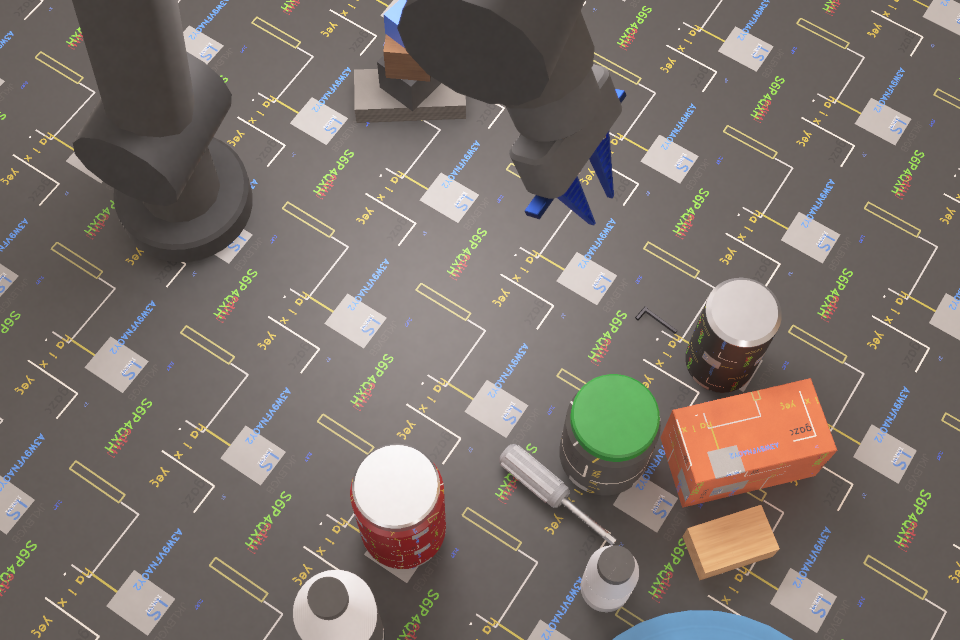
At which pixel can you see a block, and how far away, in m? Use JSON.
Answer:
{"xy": [730, 542], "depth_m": 1.135}

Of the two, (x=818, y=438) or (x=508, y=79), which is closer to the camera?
(x=508, y=79)

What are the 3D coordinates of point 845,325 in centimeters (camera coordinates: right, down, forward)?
(35.3, 0.5, 125.1)

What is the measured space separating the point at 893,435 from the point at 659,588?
0.878 feet

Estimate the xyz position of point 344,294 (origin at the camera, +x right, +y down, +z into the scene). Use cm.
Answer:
(-13.2, -2.5, 125.8)

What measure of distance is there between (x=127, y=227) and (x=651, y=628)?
2.025 ft

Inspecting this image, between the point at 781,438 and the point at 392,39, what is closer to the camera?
the point at 781,438

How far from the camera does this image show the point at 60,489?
1.178m

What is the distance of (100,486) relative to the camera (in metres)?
1.179

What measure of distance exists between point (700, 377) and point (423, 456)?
302mm

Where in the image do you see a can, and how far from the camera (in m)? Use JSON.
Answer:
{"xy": [732, 334], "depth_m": 1.113}

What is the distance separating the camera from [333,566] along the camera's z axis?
3.781 ft

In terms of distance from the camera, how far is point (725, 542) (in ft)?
3.723

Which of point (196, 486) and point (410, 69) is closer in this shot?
point (196, 486)

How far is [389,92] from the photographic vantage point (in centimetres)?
131.6

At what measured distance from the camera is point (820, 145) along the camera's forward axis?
1331 millimetres

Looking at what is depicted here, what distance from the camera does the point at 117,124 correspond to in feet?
3.590

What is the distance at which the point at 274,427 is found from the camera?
1203 millimetres

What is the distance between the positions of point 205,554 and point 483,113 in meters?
0.525
